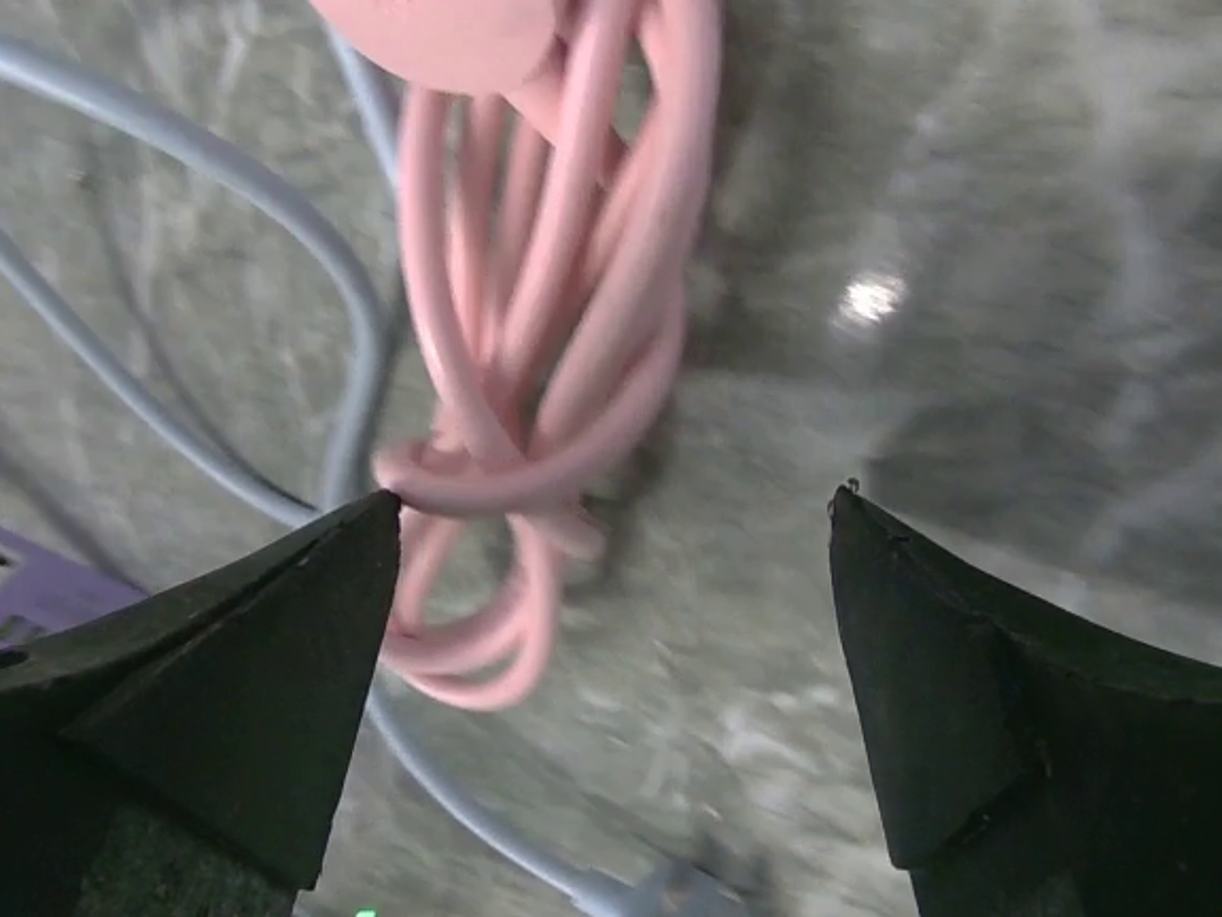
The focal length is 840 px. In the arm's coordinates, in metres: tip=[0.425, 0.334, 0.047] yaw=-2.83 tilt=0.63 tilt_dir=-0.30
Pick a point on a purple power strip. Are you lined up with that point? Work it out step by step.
Purple power strip: at (13, 593)
Spot straight below the gripper: (688, 436)
Error right in the picture ≈ -0.294 m
Error up in the picture ≈ -0.151 m
Picture right, in the arm's axes = (cos(yaw), sin(yaw)) = (cos(-2.83), sin(-2.83)) = (-0.952, -0.307)
Picture up, in the arm's axes = (-sin(yaw), cos(yaw)) = (0.307, -0.952)
Move = error right · picture right + error up · picture up = -0.294 · (-0.952, -0.307) + (-0.151) · (0.307, -0.952) = (0.234, 0.234) m
New position = tip + move = (0.425, 0.334) + (0.234, 0.234) = (0.659, 0.568) m
Length of the move = √(0.234² + 0.234²) = 0.331 m
Lined up (within 0.02 m)? 0.331 ≥ 0.02, so no
